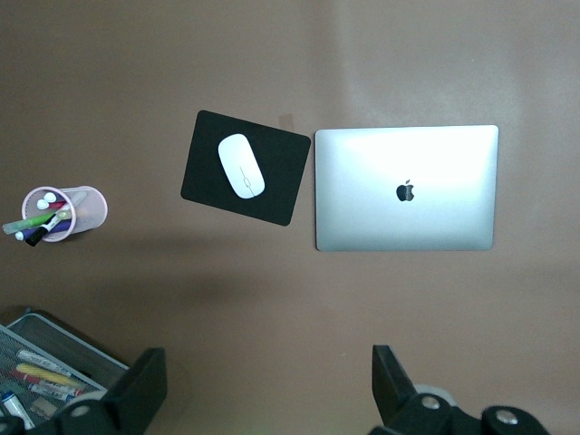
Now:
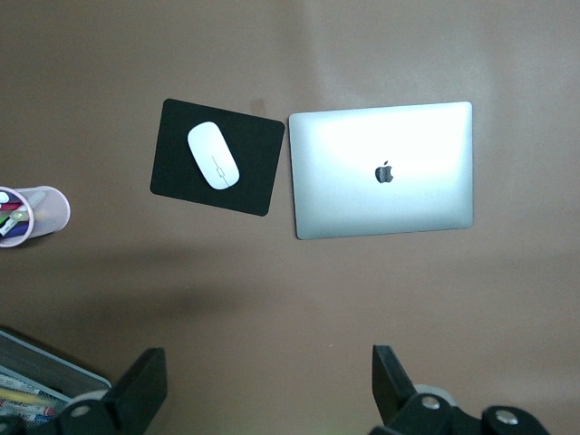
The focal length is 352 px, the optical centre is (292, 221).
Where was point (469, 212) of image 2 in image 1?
[490, 234]
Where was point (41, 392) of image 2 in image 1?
[72, 375]
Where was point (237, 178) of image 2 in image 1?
[263, 189]
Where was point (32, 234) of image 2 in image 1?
[73, 230]
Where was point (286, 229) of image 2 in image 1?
[307, 240]
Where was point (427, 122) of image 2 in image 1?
[451, 144]
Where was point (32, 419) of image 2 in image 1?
[64, 398]
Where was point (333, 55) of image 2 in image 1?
[361, 74]
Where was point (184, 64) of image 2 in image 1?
[219, 78]
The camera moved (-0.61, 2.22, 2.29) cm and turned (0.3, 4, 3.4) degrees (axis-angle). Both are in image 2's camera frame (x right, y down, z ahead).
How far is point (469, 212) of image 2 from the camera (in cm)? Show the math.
Match in image 1: (490, 234)
Lens distortion: small
With the camera's turn undone = (490, 234) rotated by (-0.3, -4, -3.4) degrees = (459, 225)
Parallax in y = 225 - 212 = 13 px
Pixels from centre = 225 - 221 = 4 px
Depth = (focal length * move down - pixels from centre * move ahead) / parallax = (352 * 2.22 - 4 * 2.29) / 13 = (781.44 - 9.16) / 13 = 772.28 / 13 = 59.4 cm
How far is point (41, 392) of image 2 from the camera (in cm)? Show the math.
Match in image 1: (72, 375)
Lens distortion: small
With the camera's turn undone = (72, 375) rotated by (-0.3, -4, -3.4) degrees = (46, 399)
Parallax in y = 399 - 392 = 7 px, too small to triangulate
Depth by eye ≈ 58.2 cm
